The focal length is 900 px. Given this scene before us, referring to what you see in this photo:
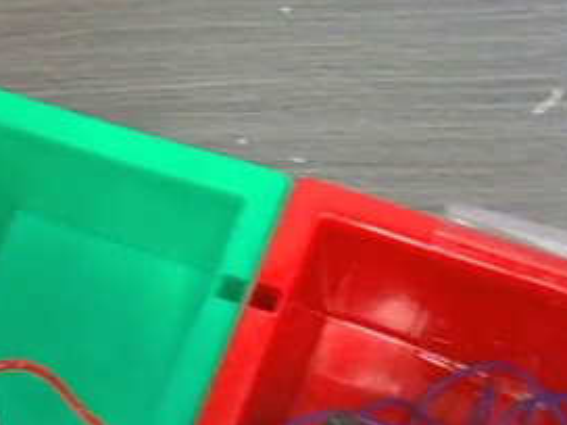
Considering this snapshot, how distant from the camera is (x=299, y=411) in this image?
288 millimetres

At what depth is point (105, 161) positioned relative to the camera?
25.3 centimetres

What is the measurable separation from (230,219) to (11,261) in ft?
0.344

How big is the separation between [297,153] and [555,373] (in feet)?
0.392

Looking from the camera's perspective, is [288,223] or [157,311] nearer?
[288,223]

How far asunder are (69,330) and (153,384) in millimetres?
37

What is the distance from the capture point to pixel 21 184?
298 millimetres

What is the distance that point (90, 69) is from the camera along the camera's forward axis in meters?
0.355

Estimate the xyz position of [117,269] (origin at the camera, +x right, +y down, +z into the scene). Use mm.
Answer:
(-59, 20, 315)

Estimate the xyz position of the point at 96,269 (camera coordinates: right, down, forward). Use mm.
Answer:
(-67, 20, 316)

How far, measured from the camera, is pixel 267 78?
347 mm

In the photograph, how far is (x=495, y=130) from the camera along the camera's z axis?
0.331 metres

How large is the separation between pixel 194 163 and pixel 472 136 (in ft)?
0.404

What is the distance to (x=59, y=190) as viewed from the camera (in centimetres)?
29.1

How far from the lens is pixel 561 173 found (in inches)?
12.69

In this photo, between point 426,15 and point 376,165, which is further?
point 426,15

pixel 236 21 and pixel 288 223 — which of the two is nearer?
pixel 288 223
